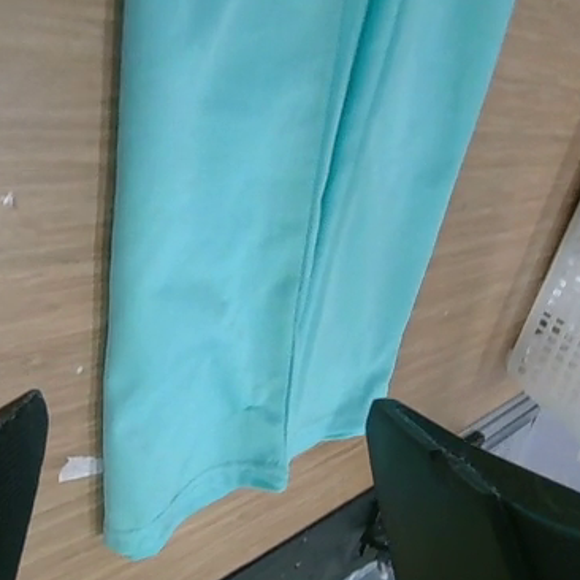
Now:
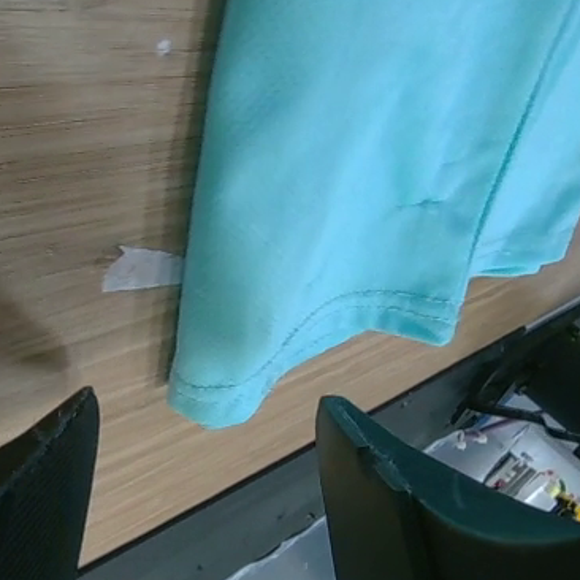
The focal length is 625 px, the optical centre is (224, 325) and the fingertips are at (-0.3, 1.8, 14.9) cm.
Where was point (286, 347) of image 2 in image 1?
[174, 503]
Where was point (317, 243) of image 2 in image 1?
[179, 441]
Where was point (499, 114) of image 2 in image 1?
[277, 359]
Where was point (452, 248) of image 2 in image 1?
[272, 432]
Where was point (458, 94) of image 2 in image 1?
[248, 354]
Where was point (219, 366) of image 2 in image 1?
[130, 517]
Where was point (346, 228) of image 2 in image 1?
[200, 429]
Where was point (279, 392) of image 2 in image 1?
[186, 534]
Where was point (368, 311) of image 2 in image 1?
[231, 475]
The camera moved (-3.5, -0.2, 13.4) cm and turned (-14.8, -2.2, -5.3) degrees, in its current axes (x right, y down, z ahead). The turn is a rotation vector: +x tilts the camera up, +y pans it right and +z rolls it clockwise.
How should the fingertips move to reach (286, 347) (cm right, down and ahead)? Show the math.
Same point in image 1: (174, 503)
Lens distortion: small
Corrected for the turn = (174, 503) rotated by (14.8, 2.2, 5.3) degrees = (191, 333)
Shift in x = 191 − 286 = -95 px
Pixels from centre = 191 − 224 = -33 px
Depth = (focal length × move right − pixels from centre × move ahead) ÷ shift = (625 × (-3.5) − (-33) × 13.4) ÷ (-95) = (-2187.5 − (-442.2)) ÷ (-95) = -1745.3 ÷ (-95) = 18.4 cm
Right of the camera = (x − centre x) × depth ÷ focal length = (286 − 224) × 18.4 ÷ 625 = 1.8 cm
Down from the camera = (y − centre y) × depth ÷ focal length = (347 − 325) × 18.4 ÷ 625 = 0.6 cm
From the fingertips = (right, down, depth) − fingertips = (1.8, 0.6, 18.4) − (-0.3, 1.8, 14.9) = (2.1, -1.2, 3.5) cm
Between the fingers? no
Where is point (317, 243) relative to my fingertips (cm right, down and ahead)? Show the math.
Same point in image 1: (179, 441)
Lens distortion: small
Corrected for the turn = (179, 441) rotated by (14.8, 2.2, 5.3) degrees = (201, 275)
Shift in x = 201 − 317 = -116 px
Pixels from centre = 201 − 224 = -23 px
Depth = (focal length × move right − pixels from centre × move ahead) ÷ shift = (625 × (-3.5) − (-23) × 13.4) ÷ (-116) = (-2187.5 − (-308.2)) ÷ (-116) = -1879.3 ÷ (-116) = 16.2 cm
Right of the camera = (x − centre x) × depth ÷ focal length = (317 − 224) × 16.2 ÷ 625 = 2.4 cm
Down from the camera = (y − centre y) × depth ÷ focal length = (243 − 325) × 16.2 ÷ 625 = -2.1 cm
From the fingertips = (right, down, depth) − fingertips = (2.4, -2.1, 16.2) − (-0.3, 1.8, 14.9) = (2.7, -3.9, 1.3) cm
Between the fingers? no
